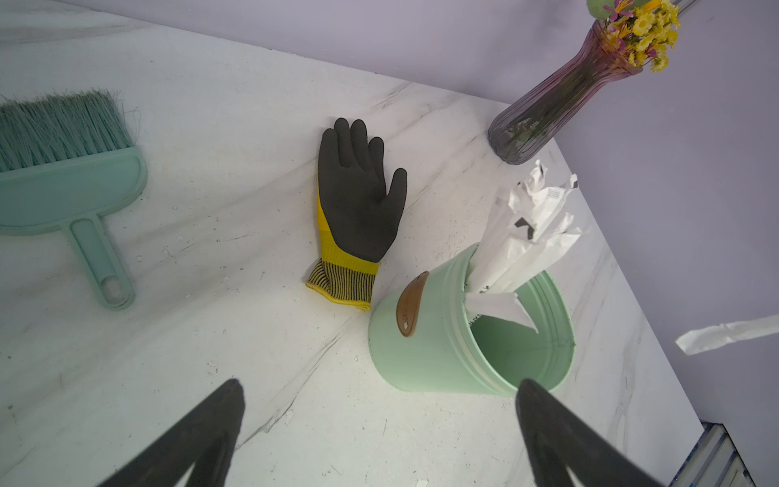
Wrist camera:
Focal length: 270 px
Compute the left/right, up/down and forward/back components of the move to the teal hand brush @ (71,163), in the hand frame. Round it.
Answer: Left 27 cm, then up 4 cm, then forward 17 cm
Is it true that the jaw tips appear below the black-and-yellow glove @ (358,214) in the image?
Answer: Yes
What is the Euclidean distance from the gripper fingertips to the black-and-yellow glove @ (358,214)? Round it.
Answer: About 25 cm
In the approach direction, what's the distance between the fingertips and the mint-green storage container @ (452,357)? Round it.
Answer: About 7 cm
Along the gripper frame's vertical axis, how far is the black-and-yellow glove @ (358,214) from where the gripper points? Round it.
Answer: Down 4 cm
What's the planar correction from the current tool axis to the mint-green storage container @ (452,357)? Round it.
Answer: Right 5 cm, then down 6 cm
